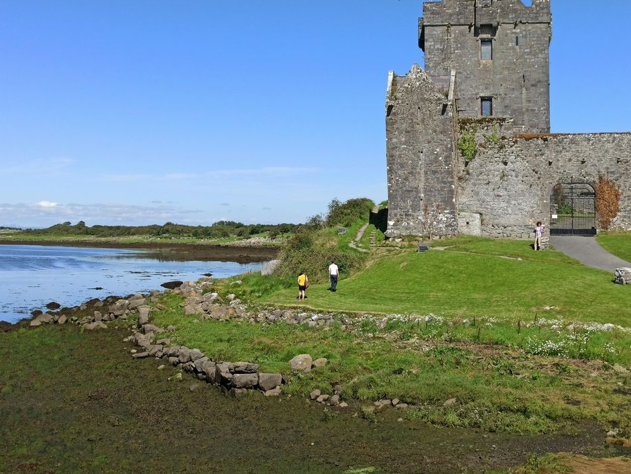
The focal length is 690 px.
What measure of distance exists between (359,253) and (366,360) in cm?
1524

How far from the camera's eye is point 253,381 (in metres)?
19.2

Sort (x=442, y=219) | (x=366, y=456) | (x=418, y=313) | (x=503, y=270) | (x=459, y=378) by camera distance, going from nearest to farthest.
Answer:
(x=366, y=456), (x=459, y=378), (x=418, y=313), (x=503, y=270), (x=442, y=219)

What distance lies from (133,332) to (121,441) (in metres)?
13.8

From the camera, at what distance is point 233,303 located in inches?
1145

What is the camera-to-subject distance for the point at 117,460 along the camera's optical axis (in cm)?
1454

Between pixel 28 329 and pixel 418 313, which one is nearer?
pixel 418 313

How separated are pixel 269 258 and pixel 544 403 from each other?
59.2m

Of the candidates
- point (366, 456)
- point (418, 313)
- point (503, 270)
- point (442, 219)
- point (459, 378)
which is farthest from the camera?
point (442, 219)

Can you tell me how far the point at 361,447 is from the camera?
14.4m

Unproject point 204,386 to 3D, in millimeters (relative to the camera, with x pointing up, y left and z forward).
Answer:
(-4234, 3210, 20281)

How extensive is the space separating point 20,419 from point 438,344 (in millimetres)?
11768

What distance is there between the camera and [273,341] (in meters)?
22.7

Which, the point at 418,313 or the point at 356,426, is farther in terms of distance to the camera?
the point at 418,313

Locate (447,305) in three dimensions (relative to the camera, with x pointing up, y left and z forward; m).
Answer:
(-2.36, -4.71, 24.93)

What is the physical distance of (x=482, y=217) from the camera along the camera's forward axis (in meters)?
38.2

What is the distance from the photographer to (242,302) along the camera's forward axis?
29.4m

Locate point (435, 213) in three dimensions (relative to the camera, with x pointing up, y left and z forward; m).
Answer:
(1.30, -6.40, 36.73)

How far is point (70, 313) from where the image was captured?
35.7 m

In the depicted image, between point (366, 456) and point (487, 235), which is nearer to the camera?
point (366, 456)

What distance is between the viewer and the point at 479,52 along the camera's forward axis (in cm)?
4533

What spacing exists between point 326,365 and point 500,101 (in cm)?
3103

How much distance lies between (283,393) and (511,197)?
23.4 metres
